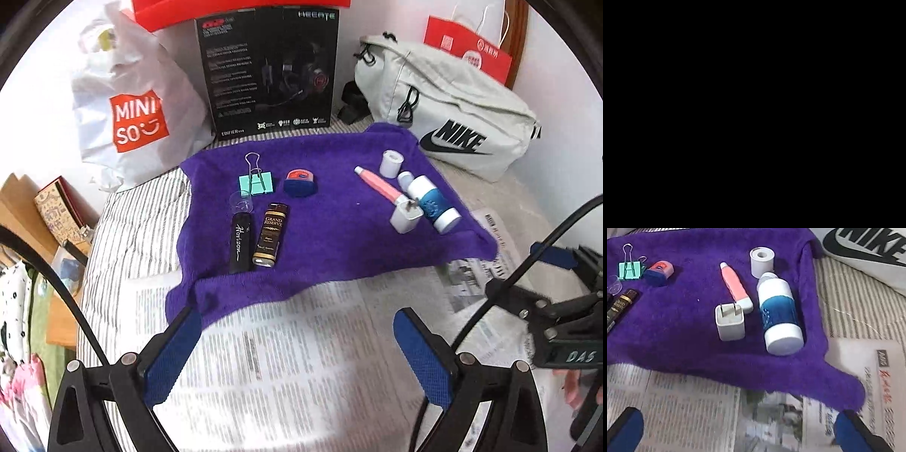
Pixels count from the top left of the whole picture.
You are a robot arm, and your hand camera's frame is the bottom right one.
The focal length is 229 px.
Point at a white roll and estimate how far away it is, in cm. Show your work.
Location: (762, 261)
Edge pixels: (751, 263), (774, 261)
Size in the image = sqrt((774 - 751)**2 + (263 - 261)**2) = 23 px
Physical size ~ 2.7 cm
Depth = focal length * physical size / size in the image = 229 * 2.7 / 23 = 26.9 cm
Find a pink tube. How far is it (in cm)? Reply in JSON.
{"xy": [735, 285], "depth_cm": 26.4}
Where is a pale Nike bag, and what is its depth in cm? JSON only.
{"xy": [891, 228], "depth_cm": 20.1}
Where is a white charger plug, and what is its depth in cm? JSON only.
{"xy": [731, 322], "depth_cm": 21.7}
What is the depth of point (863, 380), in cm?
20.2
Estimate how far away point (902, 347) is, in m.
0.223
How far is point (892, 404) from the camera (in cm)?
18.4
